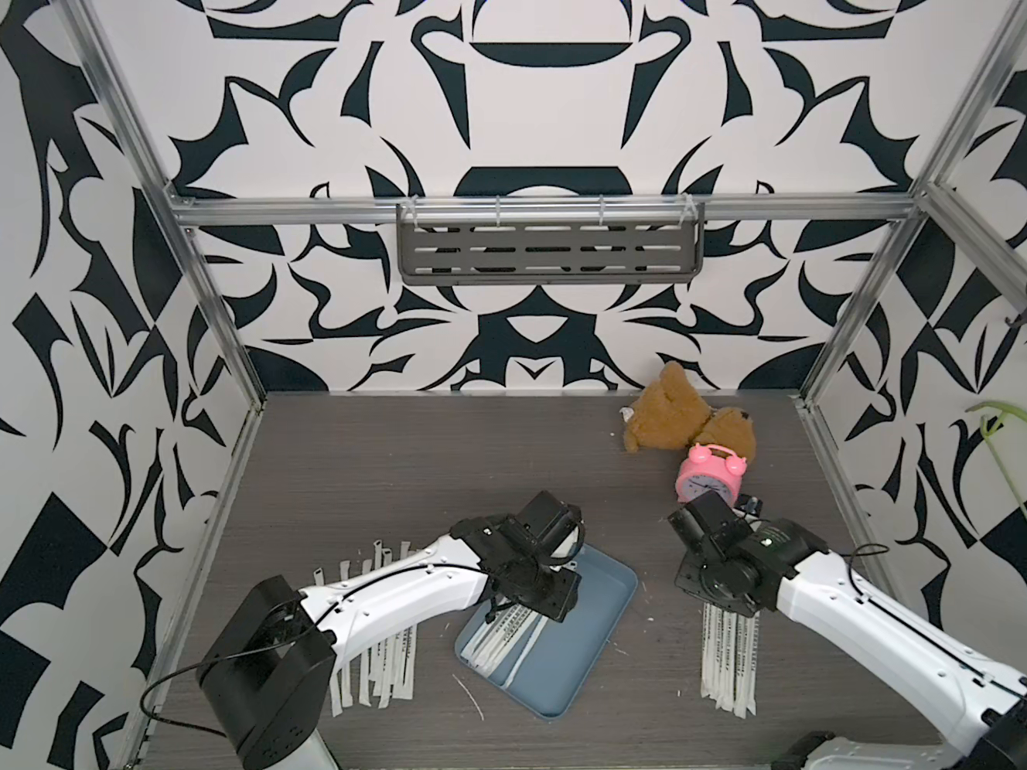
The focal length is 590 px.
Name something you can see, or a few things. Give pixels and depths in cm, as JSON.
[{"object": "brown teddy bear", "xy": [671, 414], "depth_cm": 107.6}]
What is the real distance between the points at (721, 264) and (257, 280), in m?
0.834
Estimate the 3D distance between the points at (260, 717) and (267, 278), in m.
0.845
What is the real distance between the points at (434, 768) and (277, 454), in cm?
64.9
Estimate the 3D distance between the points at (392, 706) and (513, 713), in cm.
17.4
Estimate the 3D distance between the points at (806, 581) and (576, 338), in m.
0.735
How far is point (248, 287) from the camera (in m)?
1.068
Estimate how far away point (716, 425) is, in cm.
106.3
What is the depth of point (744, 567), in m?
0.576
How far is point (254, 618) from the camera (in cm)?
46.3
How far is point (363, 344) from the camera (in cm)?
117.3
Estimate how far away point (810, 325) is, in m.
1.148
